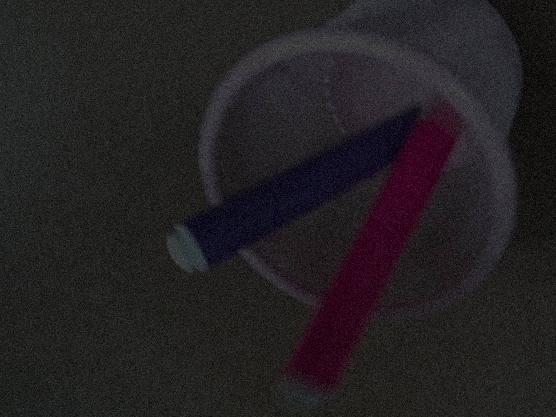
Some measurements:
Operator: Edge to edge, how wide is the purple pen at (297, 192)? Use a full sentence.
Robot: The purple pen at (297, 192) has a width of 1.2 centimeters.
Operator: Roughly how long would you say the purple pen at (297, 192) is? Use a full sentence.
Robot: The object referred to as the purple pen at (297, 192) is roughly 7.2 centimeters long.
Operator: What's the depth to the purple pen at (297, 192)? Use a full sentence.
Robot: From where the picture was taken, the purple pen at (297, 192) is about 14.2 centimeters away.
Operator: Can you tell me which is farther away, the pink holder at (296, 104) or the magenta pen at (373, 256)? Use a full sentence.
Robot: Measured from the camera, the farther of the pink holder at (296, 104) and the magenta pen at (373, 256) is the pink holder.
